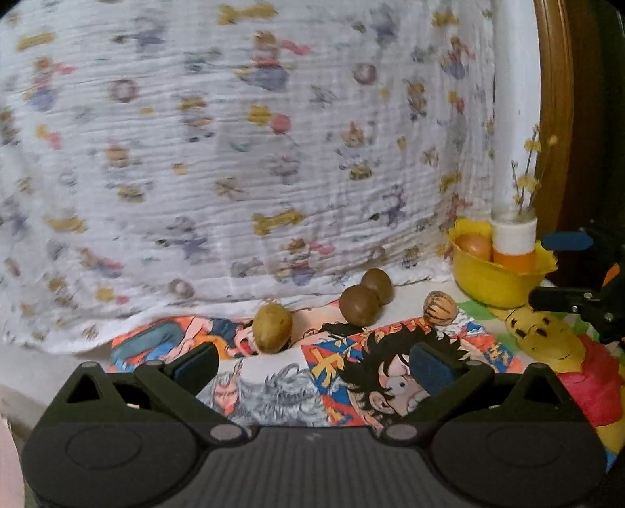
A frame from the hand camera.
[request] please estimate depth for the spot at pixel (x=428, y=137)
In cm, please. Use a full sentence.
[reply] Seen from the camera, the spot at pixel (x=428, y=137) lies at a depth of 42.8 centimetres.
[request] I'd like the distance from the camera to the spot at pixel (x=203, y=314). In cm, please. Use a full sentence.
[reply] The spot at pixel (x=203, y=314) is at a depth of 42.2 centimetres.
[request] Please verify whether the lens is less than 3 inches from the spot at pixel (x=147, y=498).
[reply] Yes
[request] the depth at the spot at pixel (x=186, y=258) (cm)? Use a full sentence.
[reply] The spot at pixel (x=186, y=258) is at a depth of 39.1 centimetres.
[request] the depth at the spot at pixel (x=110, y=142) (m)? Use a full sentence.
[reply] The z-distance from the camera to the spot at pixel (x=110, y=142) is 0.298 metres.
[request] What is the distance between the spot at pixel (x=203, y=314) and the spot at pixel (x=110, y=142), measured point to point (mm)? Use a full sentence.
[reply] A straight line from the spot at pixel (x=203, y=314) to the spot at pixel (x=110, y=142) would be 282 millimetres long.
